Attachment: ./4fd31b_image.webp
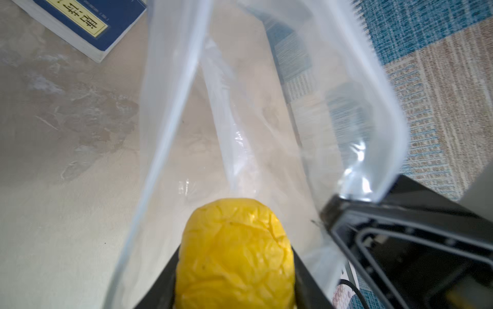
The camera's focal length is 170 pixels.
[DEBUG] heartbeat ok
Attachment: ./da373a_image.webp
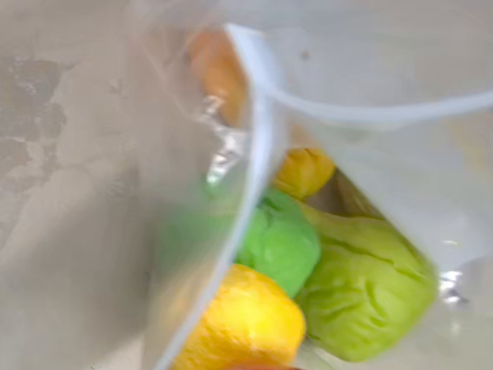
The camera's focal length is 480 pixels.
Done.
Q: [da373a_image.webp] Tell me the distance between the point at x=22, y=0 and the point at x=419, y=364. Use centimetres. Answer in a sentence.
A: The vector from the point at x=22, y=0 to the point at x=419, y=364 has a length of 30.8 cm.
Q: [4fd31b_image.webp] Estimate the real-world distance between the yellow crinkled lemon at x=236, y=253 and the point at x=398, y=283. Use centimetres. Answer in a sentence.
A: distance from the yellow crinkled lemon at x=236, y=253 to the point at x=398, y=283 is roughly 9.7 cm
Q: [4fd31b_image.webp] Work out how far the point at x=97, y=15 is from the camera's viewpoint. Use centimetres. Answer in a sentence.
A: The estimated depth of the point at x=97, y=15 from the camera is 21.9 cm.
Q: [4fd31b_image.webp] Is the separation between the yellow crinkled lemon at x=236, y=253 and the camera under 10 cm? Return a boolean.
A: true
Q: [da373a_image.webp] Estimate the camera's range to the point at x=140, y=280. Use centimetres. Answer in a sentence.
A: The range from the camera to the point at x=140, y=280 is 25.6 cm.
